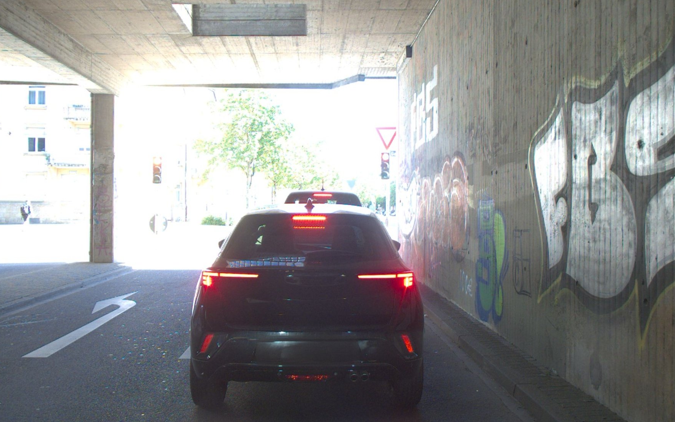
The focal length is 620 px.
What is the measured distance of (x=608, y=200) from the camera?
4679 millimetres

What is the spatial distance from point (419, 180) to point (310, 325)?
8808 mm

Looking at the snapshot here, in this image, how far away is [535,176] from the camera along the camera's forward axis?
20.2ft

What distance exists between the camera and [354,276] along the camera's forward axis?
434cm

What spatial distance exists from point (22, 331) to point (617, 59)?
690 cm

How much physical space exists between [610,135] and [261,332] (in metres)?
2.91

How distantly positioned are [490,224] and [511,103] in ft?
5.05

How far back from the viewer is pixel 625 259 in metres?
4.42

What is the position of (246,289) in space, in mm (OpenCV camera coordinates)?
(-652, 529, 4403)

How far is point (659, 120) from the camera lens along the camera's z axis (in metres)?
3.98

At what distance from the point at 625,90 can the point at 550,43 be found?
4.95ft

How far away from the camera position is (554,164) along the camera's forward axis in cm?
569

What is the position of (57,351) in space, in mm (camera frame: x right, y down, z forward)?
(-2975, 1415, 6562)

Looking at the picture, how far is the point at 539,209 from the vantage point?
19.9 ft

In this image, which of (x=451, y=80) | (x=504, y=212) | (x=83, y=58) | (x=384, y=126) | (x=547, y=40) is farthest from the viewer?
(x=384, y=126)

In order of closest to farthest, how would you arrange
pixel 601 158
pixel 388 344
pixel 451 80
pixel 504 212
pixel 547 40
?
pixel 388 344 → pixel 601 158 → pixel 547 40 → pixel 504 212 → pixel 451 80

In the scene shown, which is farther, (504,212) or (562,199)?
(504,212)

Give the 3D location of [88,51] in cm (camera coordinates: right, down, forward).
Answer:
(-543, -333, 1347)

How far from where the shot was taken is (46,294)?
33.1 feet

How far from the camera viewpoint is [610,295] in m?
4.62

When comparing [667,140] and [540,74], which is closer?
[667,140]

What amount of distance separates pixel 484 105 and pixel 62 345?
5.71 m

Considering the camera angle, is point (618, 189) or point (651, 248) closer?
point (651, 248)
